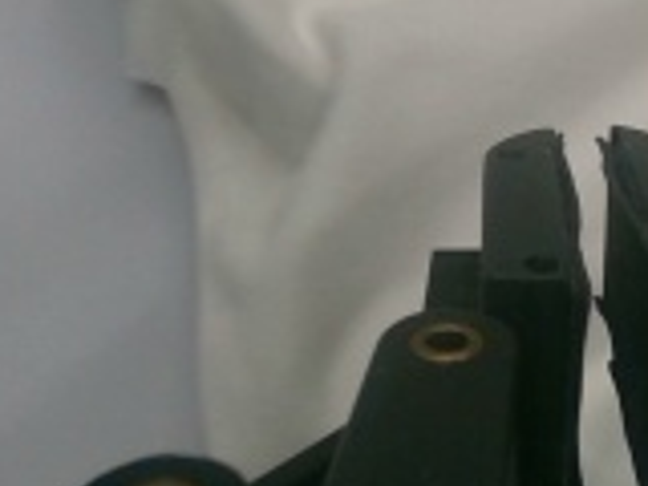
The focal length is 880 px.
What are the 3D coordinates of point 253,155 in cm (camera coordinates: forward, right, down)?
(17.2, -1.3, -1.7)

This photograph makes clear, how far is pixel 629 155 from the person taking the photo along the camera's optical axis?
0.293 feet

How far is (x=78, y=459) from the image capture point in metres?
0.157

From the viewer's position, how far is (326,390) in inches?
6.00

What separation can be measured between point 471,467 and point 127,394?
0.113 meters

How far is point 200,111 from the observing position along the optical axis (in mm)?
181

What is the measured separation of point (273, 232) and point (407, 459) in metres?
0.104

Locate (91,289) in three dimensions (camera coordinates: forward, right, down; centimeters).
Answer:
(17.5, -4.2, 0.8)

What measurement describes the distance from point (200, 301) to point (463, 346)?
102 mm

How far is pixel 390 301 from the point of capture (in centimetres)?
16.4

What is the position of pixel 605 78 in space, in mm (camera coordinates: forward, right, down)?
(187, 63, -36)

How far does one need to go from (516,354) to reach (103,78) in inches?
6.16

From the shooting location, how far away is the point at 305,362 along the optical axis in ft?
0.506

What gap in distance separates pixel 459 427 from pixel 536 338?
0.049 ft

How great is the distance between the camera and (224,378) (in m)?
0.153

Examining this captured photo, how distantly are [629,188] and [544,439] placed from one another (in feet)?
0.091

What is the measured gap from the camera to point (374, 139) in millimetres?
163

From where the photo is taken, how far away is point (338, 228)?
160 millimetres
